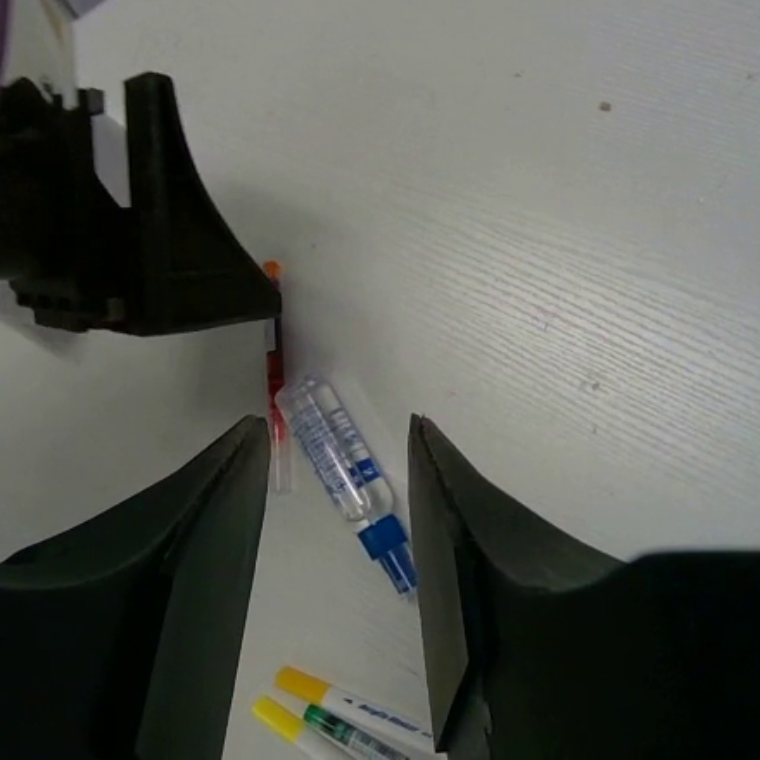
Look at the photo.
jaw tips to the red pen at [275, 353] forward along the gripper's axis (centimeters)	18.1
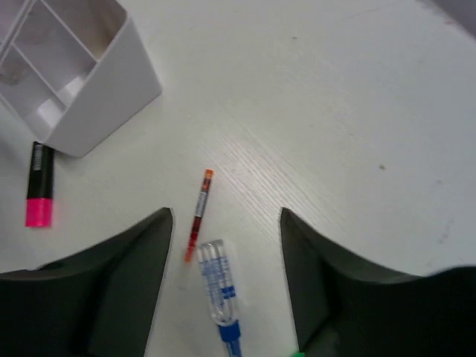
jaw tips to the red pen at [209, 172] forward along the gripper's axis (centimeters)	15.1
